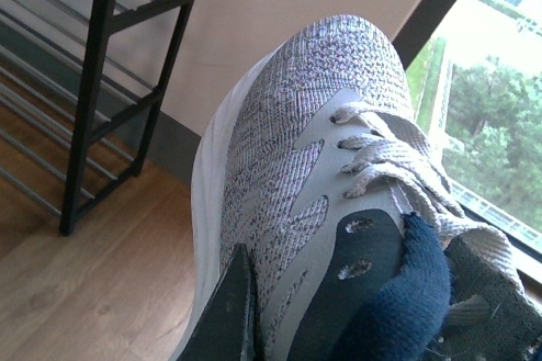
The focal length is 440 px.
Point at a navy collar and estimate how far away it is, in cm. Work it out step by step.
Location: (388, 330)
Edges: (353, 316), (420, 356)
Apparent size = √((420 - 353)² + (356 - 316)²) = 78 px
Physical size ≈ 1.0 cm
Distance from the camera = focal length · physical size / apparent size = 440 · 1.0 / 78 = 5.6 cm
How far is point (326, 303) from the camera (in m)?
0.073
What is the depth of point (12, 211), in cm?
75.1
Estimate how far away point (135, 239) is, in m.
0.790
